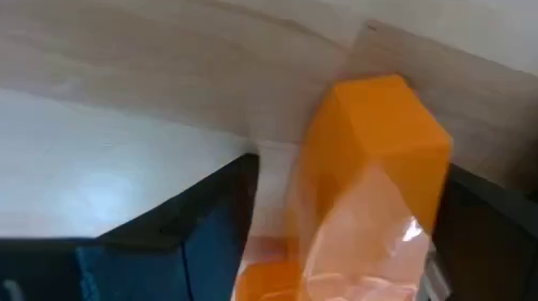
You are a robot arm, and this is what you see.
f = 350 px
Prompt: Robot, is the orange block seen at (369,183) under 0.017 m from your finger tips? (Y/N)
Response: N.

